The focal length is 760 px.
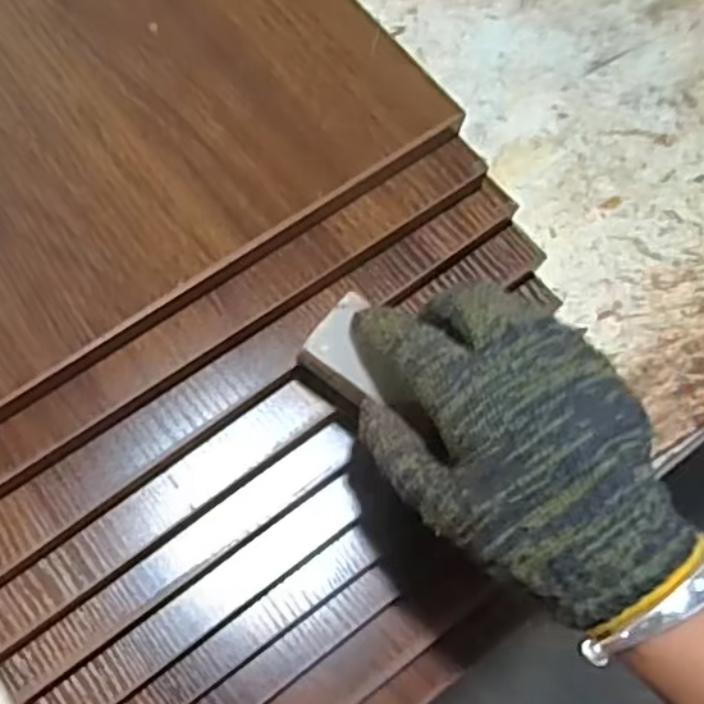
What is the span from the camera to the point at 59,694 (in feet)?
1.027

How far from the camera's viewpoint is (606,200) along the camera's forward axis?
555mm

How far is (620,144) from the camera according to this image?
57.7 cm

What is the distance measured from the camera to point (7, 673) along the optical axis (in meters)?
0.302

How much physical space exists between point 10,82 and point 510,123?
33.9 centimetres

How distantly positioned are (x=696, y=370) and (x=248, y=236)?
0.310 m

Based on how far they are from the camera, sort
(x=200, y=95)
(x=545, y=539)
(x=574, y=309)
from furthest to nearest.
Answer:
(x=574, y=309)
(x=200, y=95)
(x=545, y=539)

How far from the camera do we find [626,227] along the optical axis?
1.799ft

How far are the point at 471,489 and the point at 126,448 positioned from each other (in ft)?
0.487

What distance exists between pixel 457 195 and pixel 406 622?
0.708ft

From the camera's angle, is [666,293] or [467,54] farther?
[467,54]

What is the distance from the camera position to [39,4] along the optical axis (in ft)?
1.270

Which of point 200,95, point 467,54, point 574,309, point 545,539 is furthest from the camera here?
point 467,54

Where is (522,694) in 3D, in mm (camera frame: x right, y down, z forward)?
(268, 553, 1223)

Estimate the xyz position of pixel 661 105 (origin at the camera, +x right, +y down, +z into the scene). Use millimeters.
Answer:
(207, -166, 594)

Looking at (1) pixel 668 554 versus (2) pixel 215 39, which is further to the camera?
(2) pixel 215 39

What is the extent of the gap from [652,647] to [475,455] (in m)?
0.096

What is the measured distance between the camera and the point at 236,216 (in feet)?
1.147

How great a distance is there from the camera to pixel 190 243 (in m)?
0.341

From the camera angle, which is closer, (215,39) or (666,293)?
(215,39)

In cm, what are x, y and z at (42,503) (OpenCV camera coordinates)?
(-13.5, 6.6, 30.9)

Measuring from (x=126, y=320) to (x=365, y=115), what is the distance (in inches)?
6.02

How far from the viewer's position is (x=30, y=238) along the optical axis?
332mm
